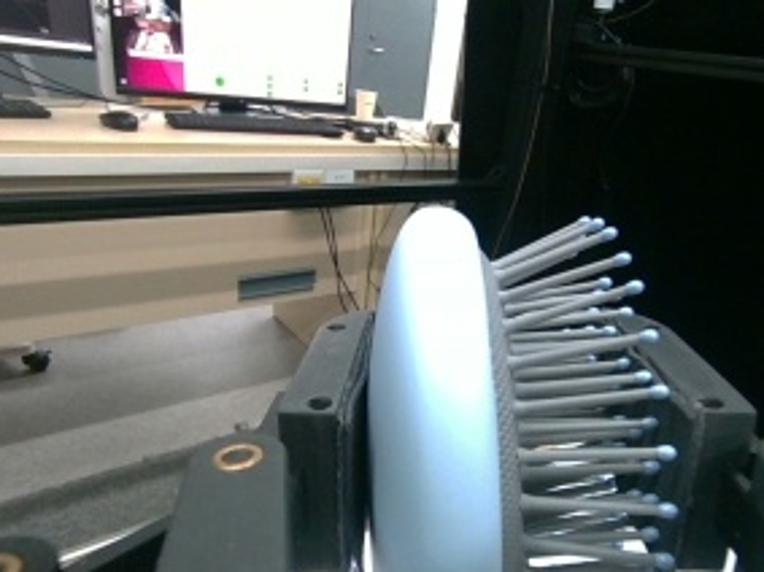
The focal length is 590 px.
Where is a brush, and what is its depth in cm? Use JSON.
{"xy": [487, 481], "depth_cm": 7.2}
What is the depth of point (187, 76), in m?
1.48
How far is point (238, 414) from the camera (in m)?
1.61
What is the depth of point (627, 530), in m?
0.08
